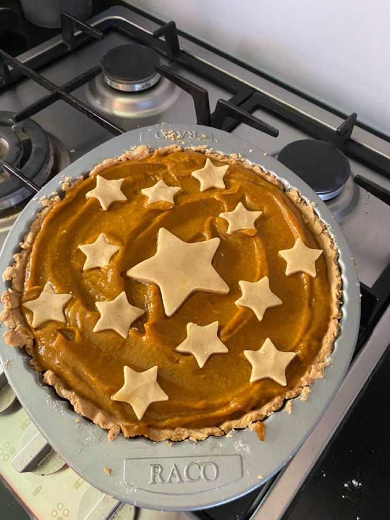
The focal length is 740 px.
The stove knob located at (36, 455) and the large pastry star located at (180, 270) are 18.4 cm apart.
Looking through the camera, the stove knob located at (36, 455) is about 56.3 cm away.
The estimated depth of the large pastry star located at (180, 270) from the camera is 60.8 cm.
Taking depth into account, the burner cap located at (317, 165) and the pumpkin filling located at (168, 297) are 20.4 cm apart.
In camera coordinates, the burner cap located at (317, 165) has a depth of 69.1 cm.
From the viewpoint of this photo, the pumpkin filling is 59.7 cm away.
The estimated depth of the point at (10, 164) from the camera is 67.2 cm.
